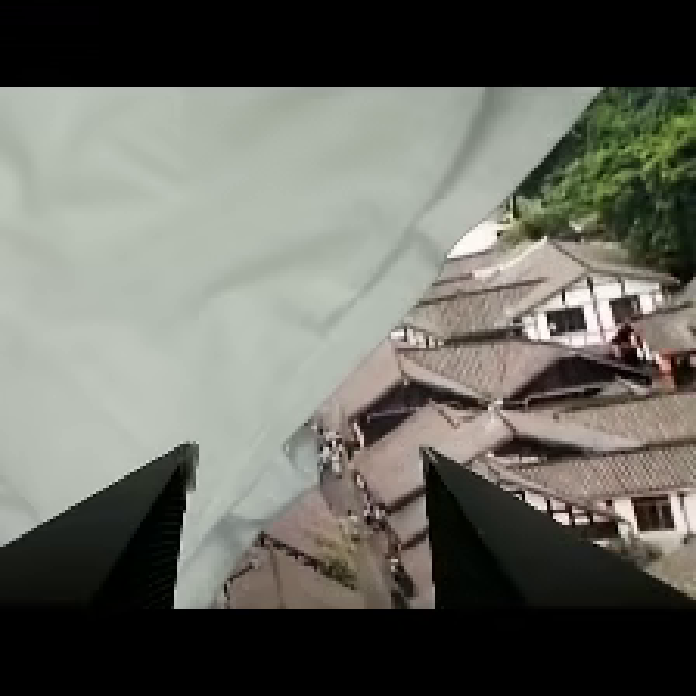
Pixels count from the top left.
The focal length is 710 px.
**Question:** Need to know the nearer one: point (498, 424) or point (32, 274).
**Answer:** point (498, 424)

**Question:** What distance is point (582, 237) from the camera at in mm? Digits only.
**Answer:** 302

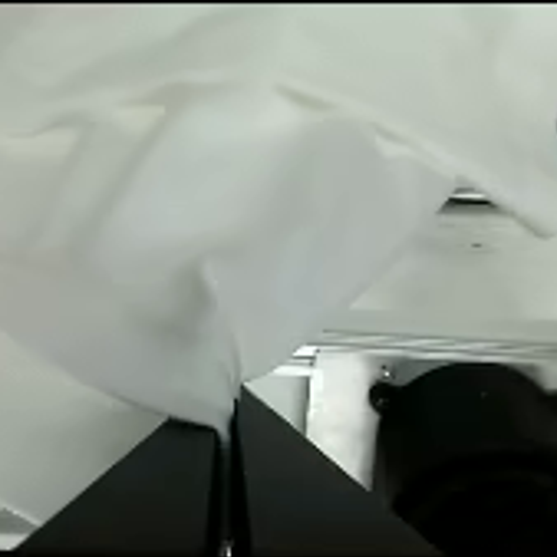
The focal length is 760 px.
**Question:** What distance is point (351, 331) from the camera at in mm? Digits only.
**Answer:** 435

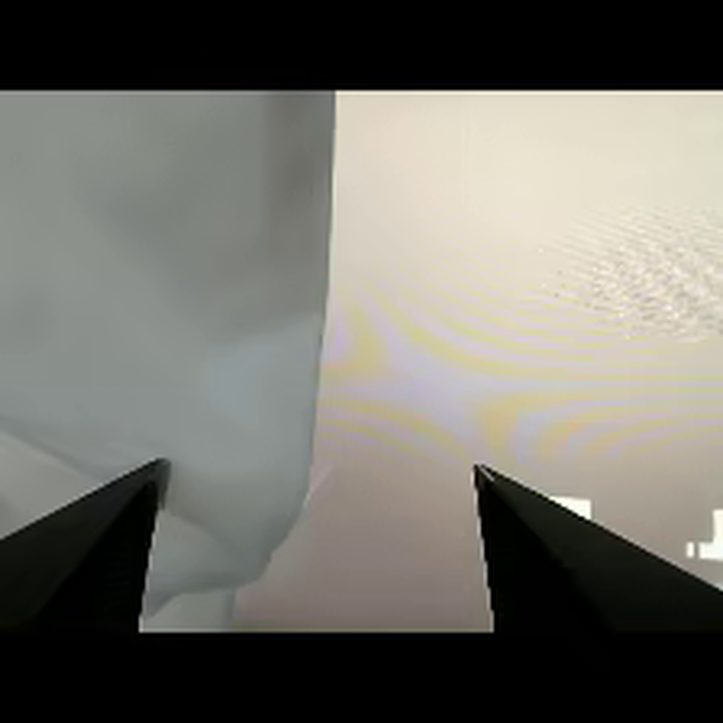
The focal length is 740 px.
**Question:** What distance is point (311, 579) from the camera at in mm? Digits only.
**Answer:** 215

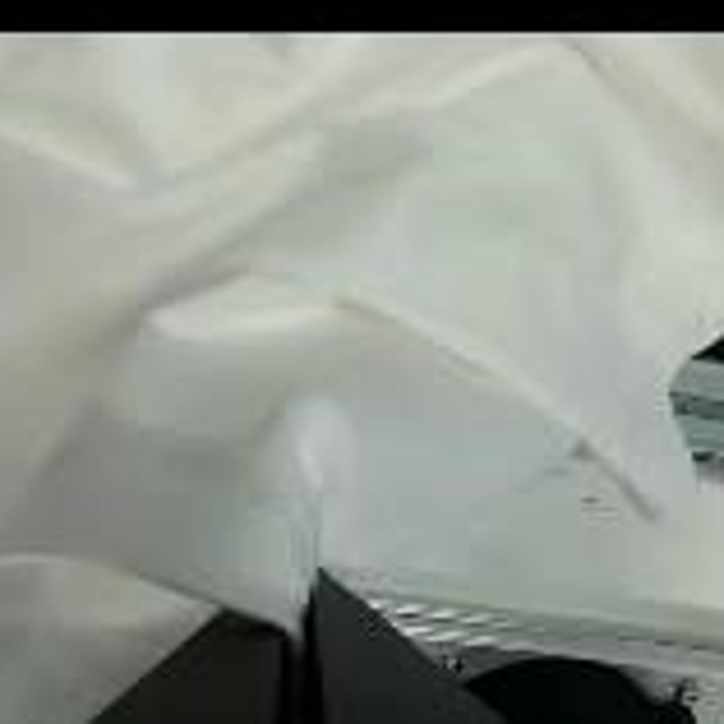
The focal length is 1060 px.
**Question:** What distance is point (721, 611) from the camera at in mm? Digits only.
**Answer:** 436

